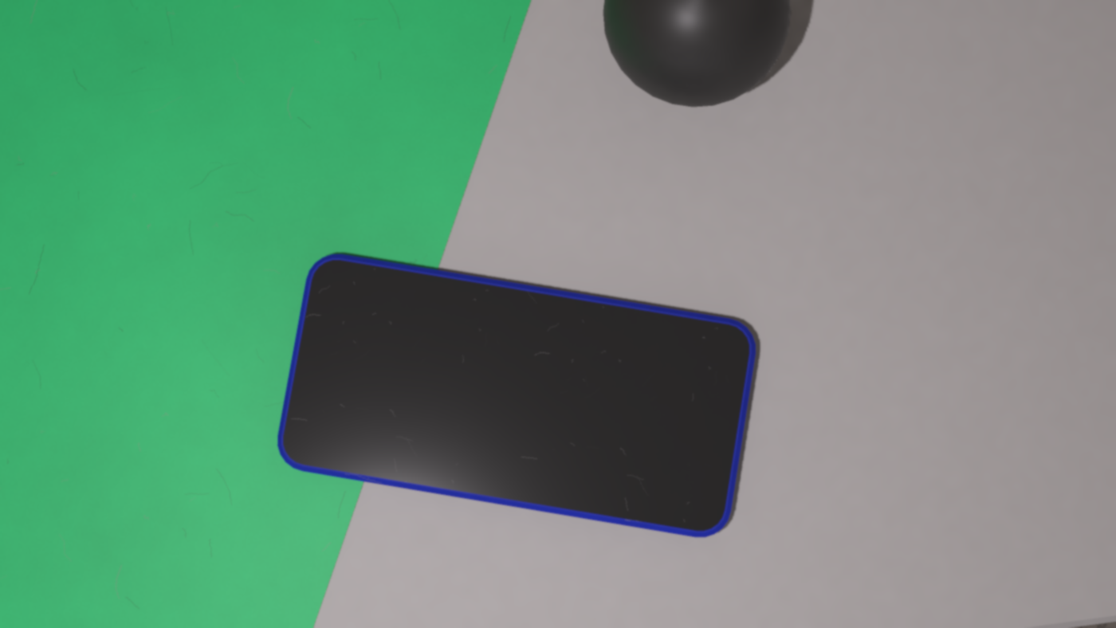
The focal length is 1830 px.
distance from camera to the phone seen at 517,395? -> About 561 mm.
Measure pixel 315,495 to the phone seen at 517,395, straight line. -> About 70 mm.
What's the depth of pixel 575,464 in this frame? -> About 559 mm.
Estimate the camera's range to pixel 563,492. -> About 558 mm.
